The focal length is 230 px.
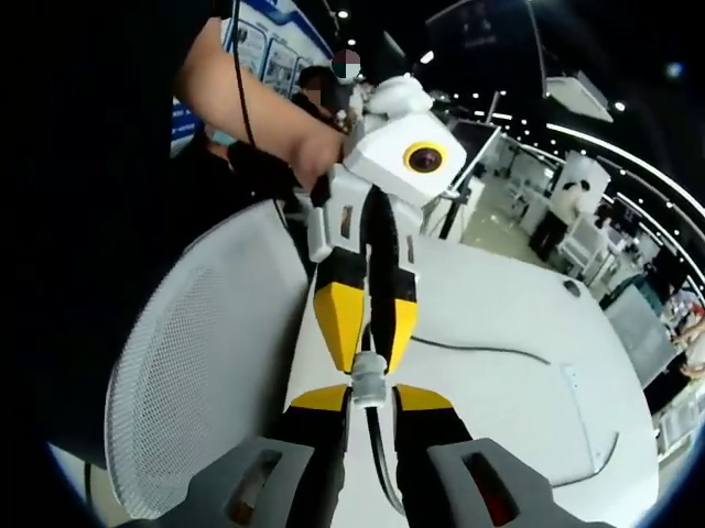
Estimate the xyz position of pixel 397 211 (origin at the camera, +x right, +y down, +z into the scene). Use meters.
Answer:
(0.025, -0.046, 0.168)

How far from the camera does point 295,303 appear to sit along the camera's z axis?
39.1 centimetres

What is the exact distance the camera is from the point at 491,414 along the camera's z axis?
27.8 centimetres

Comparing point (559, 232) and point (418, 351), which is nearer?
point (418, 351)

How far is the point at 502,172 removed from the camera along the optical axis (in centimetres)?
419.5

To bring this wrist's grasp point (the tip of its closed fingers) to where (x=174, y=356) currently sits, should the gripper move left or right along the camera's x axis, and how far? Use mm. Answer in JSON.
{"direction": "left", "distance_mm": 190}

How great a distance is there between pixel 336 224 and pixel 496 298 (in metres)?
0.517

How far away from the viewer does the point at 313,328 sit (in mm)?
351

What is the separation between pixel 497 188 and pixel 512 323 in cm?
520.0

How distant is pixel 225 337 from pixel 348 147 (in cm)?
25.0

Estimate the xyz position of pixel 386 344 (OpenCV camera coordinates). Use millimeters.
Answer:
(14, 44, 138)

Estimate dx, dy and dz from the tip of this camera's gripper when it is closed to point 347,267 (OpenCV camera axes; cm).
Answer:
(-1.3, -6.5, 0.8)

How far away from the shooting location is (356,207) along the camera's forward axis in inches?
5.84

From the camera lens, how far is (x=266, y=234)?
33.4cm

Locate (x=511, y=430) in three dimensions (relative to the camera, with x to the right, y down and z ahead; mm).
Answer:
(237, 252, 252)

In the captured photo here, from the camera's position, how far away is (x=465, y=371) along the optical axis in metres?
0.338

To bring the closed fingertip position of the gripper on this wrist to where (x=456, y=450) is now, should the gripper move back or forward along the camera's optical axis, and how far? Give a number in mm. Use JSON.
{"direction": "back", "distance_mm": 77}

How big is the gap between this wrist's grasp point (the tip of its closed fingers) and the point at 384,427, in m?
0.186

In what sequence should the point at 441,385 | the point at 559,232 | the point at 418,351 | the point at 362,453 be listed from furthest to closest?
the point at 559,232 → the point at 418,351 → the point at 441,385 → the point at 362,453

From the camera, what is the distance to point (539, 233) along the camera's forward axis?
2890mm

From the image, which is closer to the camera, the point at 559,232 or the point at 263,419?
the point at 263,419

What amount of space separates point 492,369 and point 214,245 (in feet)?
1.557

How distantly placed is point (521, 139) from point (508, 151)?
559 millimetres

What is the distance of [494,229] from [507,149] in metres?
2.717

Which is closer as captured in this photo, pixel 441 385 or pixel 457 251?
pixel 441 385

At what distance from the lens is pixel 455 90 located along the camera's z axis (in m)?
3.437

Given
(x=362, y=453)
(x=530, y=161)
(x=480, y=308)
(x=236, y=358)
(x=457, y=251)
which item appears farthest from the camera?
(x=530, y=161)
